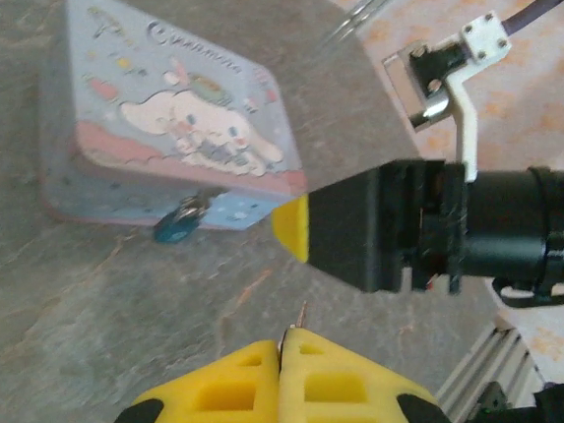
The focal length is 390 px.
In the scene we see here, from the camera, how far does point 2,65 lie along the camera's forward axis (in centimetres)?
25.5

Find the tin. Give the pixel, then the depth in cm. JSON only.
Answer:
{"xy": [171, 119], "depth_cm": 23.8}

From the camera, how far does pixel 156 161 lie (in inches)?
8.48

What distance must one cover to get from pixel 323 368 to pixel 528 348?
0.82 m

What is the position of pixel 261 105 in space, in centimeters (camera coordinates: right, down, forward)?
(-1.7, -8.6, 31.4)

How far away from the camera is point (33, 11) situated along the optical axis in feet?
0.95

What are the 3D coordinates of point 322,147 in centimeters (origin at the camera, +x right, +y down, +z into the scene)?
(5.3, -8.5, 51.3)

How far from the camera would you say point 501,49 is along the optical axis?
0.17 metres

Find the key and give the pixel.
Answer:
(303, 315)

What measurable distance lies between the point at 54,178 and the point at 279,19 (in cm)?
48.5

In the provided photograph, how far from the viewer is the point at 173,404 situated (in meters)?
0.06

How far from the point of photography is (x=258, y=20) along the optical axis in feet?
1.79

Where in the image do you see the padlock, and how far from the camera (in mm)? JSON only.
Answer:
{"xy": [177, 223], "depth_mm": 266}

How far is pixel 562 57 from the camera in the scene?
65.7cm

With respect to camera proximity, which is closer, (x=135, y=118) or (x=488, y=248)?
(x=488, y=248)

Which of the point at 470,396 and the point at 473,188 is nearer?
the point at 473,188

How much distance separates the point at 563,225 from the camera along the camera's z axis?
0.570 ft

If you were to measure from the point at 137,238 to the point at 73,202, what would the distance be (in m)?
0.06

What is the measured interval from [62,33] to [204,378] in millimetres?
226

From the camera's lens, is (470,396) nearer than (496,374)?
Yes
